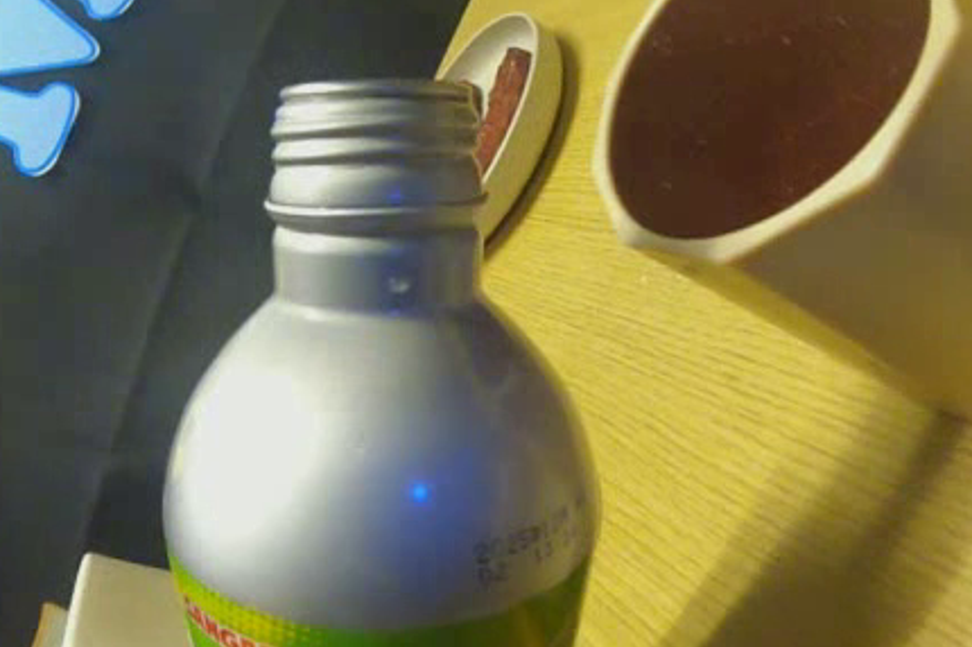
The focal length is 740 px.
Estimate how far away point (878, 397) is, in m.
0.18
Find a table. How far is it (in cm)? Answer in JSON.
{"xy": [952, 562], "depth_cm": 14.3}
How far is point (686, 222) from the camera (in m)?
0.12
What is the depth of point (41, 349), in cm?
70.2
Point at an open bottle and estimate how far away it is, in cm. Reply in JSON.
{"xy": [378, 516], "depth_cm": 8.5}
